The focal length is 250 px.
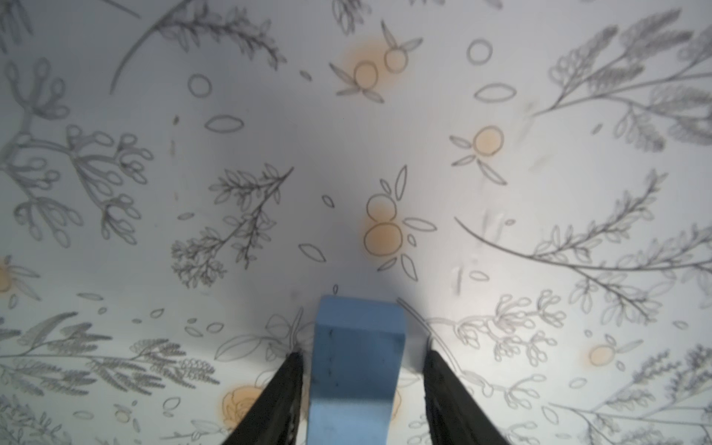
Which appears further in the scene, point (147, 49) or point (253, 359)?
point (253, 359)

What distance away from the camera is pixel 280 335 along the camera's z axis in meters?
0.09

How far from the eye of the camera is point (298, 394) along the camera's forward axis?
3.48 inches

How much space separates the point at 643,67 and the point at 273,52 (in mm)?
103

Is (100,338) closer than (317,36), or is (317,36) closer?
(317,36)

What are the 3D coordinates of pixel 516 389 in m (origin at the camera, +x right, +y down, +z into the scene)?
(0.062, 0.063, 0.099)

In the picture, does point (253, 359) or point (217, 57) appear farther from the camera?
point (253, 359)

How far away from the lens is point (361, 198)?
0.262 ft

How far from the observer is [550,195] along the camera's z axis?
0.08 meters

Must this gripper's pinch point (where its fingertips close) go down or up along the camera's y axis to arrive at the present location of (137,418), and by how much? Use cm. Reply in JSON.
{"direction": "down", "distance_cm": 2.8}

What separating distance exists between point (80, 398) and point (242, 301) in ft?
0.28

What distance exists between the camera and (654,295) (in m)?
0.09

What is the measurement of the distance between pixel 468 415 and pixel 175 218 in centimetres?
10.2

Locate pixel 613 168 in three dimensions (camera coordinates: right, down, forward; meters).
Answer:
(0.078, -0.015, 0.076)

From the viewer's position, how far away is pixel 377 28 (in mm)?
67

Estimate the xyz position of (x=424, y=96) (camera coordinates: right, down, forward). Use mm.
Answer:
(19, -33, 72)

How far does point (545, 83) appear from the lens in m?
0.07

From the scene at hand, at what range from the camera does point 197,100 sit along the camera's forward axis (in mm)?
73

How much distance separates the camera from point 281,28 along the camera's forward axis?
0.07m

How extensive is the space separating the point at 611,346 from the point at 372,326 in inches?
3.61

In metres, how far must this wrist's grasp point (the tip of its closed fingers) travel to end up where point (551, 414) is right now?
0.08

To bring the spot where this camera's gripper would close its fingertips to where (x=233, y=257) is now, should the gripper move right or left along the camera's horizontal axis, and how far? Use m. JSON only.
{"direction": "left", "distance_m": 0.043}

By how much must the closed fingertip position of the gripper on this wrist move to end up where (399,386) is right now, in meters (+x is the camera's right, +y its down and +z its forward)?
(0.016, 0.011, 0.004)

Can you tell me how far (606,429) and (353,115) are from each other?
0.509 feet

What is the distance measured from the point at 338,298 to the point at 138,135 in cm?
7.9
